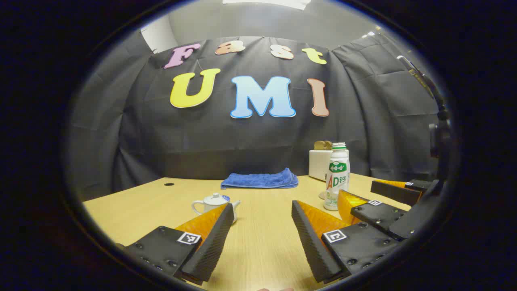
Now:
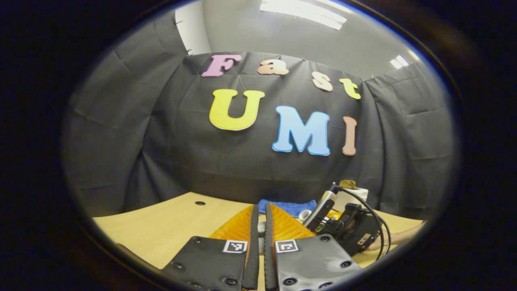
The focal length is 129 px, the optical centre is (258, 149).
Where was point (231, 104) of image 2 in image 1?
[189, 84]
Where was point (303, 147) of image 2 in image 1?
[264, 110]
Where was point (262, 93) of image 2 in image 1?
[218, 70]
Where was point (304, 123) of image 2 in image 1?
[263, 88]
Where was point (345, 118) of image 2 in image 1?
[309, 80]
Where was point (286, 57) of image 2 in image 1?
[245, 38]
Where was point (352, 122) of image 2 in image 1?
[319, 84]
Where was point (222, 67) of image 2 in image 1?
[182, 56]
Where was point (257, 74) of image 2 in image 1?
[215, 55]
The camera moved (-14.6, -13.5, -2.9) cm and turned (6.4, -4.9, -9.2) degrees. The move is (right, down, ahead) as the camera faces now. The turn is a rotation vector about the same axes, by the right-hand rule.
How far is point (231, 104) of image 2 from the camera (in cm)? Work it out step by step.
In image 1: (189, 84)
Lens distortion: too large to triangulate
Estimated depth ≈ 79.4 cm
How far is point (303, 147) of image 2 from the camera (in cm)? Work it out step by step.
In image 1: (264, 110)
Lens distortion: too large to triangulate
Estimated depth ≈ 74.6 cm
